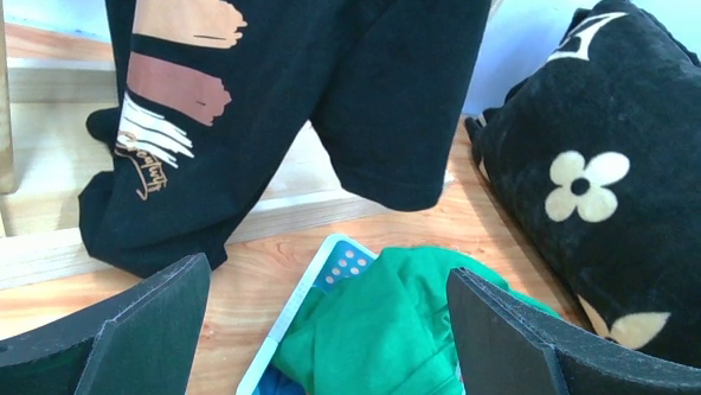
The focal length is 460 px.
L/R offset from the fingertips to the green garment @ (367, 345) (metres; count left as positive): -0.025
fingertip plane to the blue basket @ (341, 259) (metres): 0.193
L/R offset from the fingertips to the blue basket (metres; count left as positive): -0.009
